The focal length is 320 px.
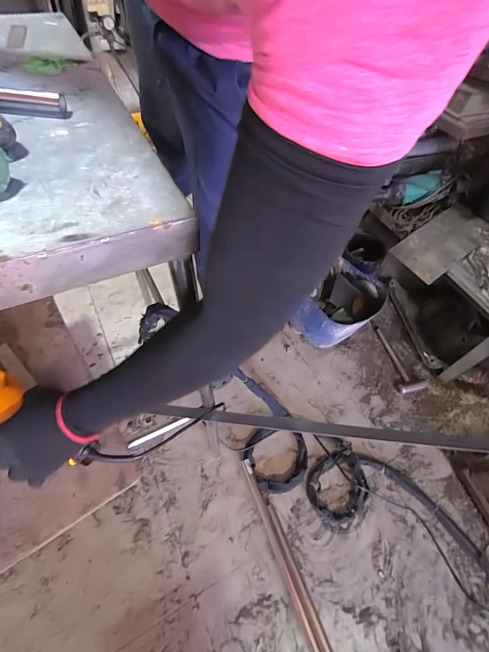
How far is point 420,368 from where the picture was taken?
1207mm

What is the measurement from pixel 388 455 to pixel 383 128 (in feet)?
3.489

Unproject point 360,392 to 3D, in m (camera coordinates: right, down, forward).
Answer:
(0.409, 0.235, 1.137)

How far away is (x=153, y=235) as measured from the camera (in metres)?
0.257

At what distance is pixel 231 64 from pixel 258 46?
1.207 feet

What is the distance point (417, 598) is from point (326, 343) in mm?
726

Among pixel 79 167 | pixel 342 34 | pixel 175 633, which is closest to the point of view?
pixel 342 34

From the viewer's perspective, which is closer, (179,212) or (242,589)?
(179,212)

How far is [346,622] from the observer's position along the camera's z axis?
0.785 metres

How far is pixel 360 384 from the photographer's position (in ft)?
3.798

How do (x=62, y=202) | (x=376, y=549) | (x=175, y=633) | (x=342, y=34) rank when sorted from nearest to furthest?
1. (x=342, y=34)
2. (x=62, y=202)
3. (x=175, y=633)
4. (x=376, y=549)

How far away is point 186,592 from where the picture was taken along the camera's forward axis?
79.8cm

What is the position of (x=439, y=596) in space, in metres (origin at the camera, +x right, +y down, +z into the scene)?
(0.496, 0.689, 0.825)

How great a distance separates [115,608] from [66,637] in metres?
0.112

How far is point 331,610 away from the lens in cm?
79.4

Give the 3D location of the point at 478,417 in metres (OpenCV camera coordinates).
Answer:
(0.820, 0.320, 1.126)

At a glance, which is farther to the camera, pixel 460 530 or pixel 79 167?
pixel 460 530

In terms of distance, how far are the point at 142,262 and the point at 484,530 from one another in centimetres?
119.3

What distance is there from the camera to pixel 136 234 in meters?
0.248

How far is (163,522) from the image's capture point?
876 mm

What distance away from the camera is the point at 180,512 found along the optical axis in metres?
0.889

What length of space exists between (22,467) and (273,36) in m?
0.513

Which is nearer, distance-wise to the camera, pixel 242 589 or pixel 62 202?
pixel 62 202
